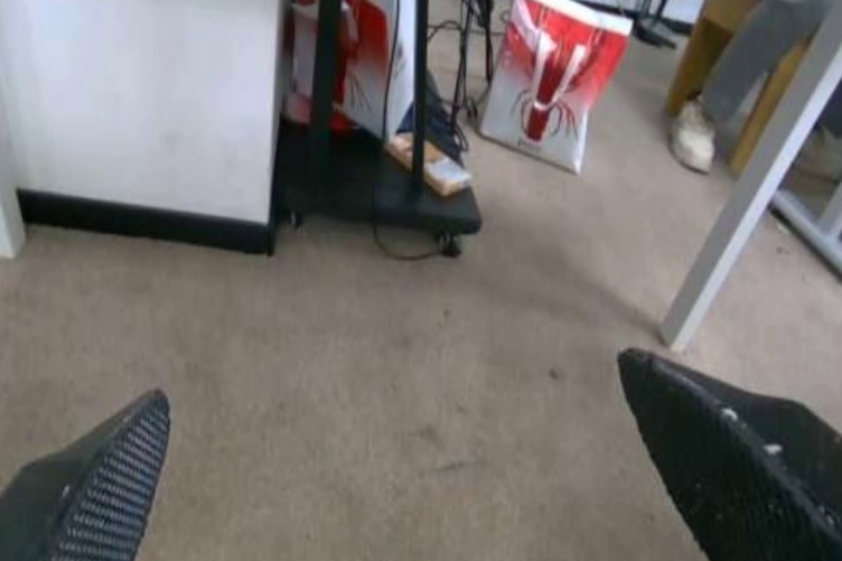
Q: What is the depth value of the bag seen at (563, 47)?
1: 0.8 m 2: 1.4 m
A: 2
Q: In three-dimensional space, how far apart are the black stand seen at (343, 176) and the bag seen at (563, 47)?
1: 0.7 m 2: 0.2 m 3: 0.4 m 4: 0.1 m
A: 1
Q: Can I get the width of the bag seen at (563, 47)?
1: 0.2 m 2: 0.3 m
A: 2
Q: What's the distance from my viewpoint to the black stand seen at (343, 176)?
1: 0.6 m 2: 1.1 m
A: 2
